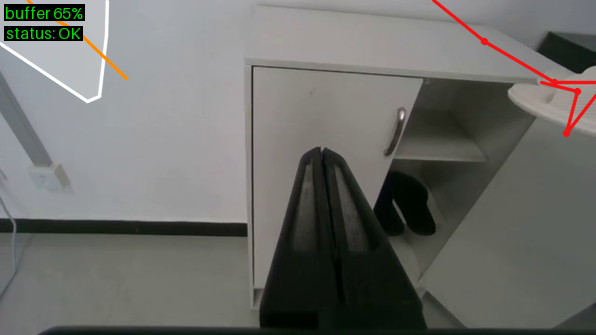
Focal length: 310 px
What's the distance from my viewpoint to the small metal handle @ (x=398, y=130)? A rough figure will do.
41 cm
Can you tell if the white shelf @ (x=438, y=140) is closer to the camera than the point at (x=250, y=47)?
No
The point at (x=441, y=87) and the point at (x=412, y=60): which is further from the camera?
The point at (x=441, y=87)
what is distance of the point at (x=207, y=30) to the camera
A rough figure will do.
56 cm
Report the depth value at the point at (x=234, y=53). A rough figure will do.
59 cm
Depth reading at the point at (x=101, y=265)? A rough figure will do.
86 cm
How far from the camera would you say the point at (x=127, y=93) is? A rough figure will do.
64 cm
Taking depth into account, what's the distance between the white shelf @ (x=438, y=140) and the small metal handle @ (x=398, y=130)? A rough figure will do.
22 cm
